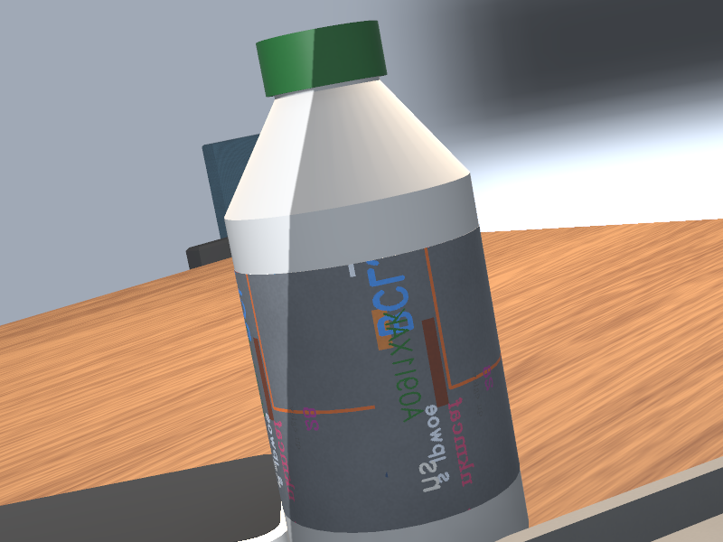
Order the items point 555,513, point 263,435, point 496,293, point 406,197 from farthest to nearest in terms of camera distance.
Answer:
point 496,293, point 263,435, point 555,513, point 406,197

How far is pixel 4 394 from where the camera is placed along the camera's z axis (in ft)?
1.858

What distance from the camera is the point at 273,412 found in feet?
0.889

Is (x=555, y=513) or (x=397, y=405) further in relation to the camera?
(x=555, y=513)

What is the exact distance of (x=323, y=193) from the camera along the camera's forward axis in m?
0.250

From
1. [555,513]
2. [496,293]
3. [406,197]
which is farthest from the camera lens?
[496,293]

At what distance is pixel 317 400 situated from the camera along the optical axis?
0.848 feet

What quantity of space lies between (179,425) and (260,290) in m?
0.197

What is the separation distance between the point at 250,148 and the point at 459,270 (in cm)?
297.8

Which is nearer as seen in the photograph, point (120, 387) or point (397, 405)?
point (397, 405)

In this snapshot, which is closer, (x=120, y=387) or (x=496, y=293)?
(x=120, y=387)

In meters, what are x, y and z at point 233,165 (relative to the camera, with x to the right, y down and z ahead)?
(-0.358, -0.294, 3.155)

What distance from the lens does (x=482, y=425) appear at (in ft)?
0.870

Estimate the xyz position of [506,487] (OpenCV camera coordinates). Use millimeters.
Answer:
(35, 52, 272)

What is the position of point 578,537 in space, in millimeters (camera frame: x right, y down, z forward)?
(48, 59, 248)

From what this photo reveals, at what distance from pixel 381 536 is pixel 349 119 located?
0.315ft

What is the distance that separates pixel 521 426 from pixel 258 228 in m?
0.145

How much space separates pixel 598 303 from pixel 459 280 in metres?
0.275

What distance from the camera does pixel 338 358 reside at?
254 millimetres

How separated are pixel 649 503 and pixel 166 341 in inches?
16.12

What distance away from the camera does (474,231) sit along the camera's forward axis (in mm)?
269

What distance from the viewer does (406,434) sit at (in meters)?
0.256

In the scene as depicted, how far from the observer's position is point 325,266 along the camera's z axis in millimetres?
251
